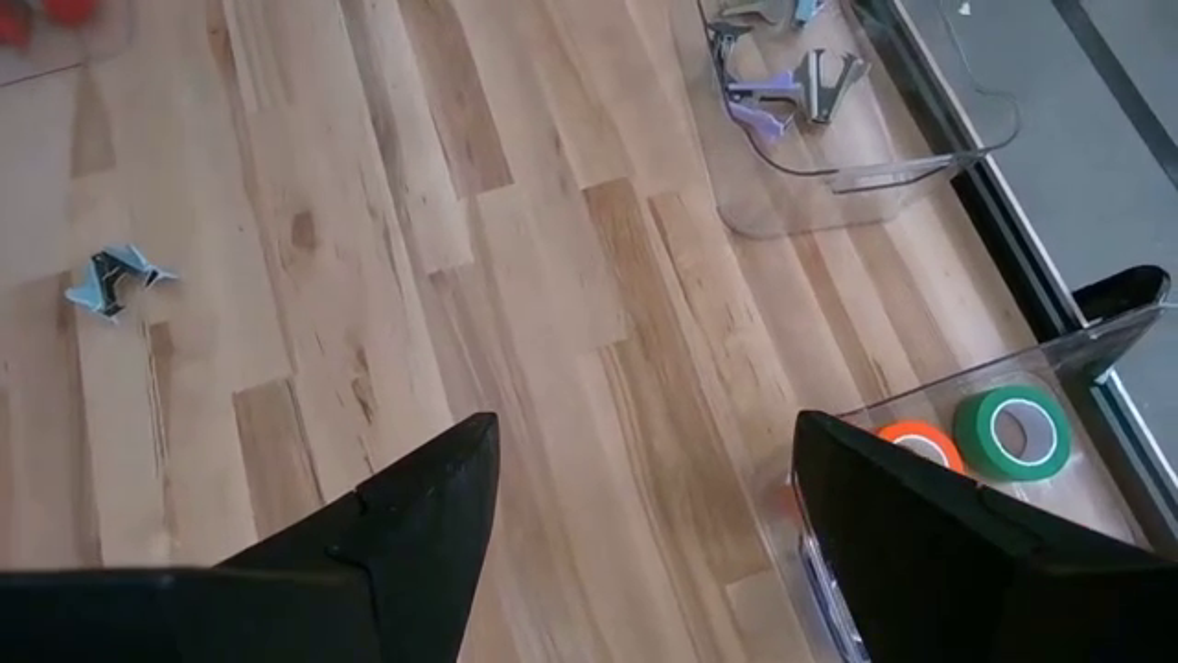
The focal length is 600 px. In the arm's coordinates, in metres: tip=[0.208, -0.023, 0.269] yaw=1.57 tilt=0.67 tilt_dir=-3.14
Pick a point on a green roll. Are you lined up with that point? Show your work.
Green roll: at (1027, 404)
Where the gripper would land, going straight down: (615, 499)
Gap right in the image ≈ 0.267 m
Gap up in the image ≈ 0.059 m
Image right, in the arm's axes = (cos(yaw), sin(yaw)) = (cos(1.57), sin(1.57)) = (0.001, 1.000)
Image up, in the arm's axes = (-sin(yaw), cos(yaw)) = (-1.000, 0.001)
Move = gap right × image right + gap up × image up = 0.267 × (0.001, 1.000) + 0.059 × (-1.000, 0.001) = (-0.059, 0.267) m
Target = tip + move = (0.208, -0.023) + (-0.059, 0.267) = (0.149, 0.244) m
Length of the move = √((-0.059)² + 0.267²) = 0.273 m
Lined up (within 0.02 m)? 0.273 ≥ 0.02, so no
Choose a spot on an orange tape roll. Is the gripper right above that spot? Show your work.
Orange tape roll: at (934, 442)
Where the gripper would land, going straight down: (615, 499)
Gap right in the image ≈ 0.199 m
Gap up in the image ≈ 0.033 m
Image right, in the arm's axes = (cos(yaw), sin(yaw)) = (cos(1.57), sin(1.57)) = (0.001, 1.000)
Image up, in the arm's axes = (-sin(yaw), cos(yaw)) = (-1.000, 0.001)
Move = gap right × image right + gap up × image up = 0.199 × (0.001, 1.000) + 0.033 × (-1.000, 0.001) = (-0.033, 0.199) m
Target = tip + move = (0.208, -0.023) + (-0.033, 0.199) = (0.175, 0.176) m
Length of the move = √((-0.033)² + 0.199²) = 0.202 m
Lined up (within 0.02 m)? 0.202 ≥ 0.02, so no
